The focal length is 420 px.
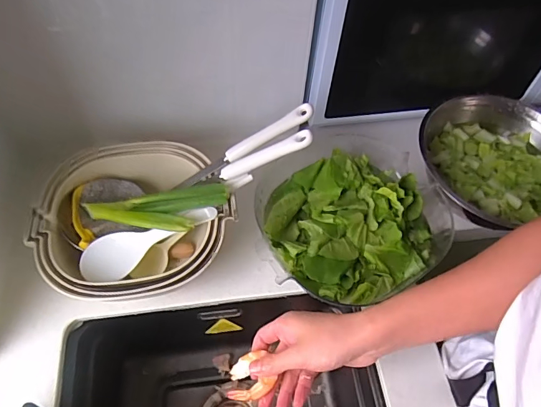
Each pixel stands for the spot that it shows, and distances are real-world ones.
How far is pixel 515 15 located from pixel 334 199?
0.464 metres

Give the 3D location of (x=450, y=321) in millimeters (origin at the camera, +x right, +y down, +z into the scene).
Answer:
(175, 114, 407)

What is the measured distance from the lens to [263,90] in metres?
0.632

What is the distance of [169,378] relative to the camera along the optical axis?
70.9cm

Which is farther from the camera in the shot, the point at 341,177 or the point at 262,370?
the point at 341,177

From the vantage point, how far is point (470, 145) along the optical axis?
68.8cm

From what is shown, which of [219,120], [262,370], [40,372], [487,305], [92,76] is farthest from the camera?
[219,120]

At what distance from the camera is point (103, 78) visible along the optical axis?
1.924 feet

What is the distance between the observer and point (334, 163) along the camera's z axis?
2.008 feet

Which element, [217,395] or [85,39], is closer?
[85,39]

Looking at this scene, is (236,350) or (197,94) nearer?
(197,94)

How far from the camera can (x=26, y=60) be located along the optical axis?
0.559m

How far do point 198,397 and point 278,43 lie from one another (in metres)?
0.581

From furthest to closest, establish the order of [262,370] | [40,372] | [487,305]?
[40,372] → [262,370] → [487,305]

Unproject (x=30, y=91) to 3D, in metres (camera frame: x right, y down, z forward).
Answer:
(-0.340, -0.158, 0.594)

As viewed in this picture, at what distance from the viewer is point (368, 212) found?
0.569 m

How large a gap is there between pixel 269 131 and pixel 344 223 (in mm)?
153

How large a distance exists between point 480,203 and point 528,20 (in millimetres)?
337

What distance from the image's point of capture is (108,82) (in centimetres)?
59.2

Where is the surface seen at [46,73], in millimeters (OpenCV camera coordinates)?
(-308, -178, 576)

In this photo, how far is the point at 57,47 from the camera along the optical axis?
0.549m

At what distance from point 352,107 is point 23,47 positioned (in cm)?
47.0

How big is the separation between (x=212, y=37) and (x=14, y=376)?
489mm
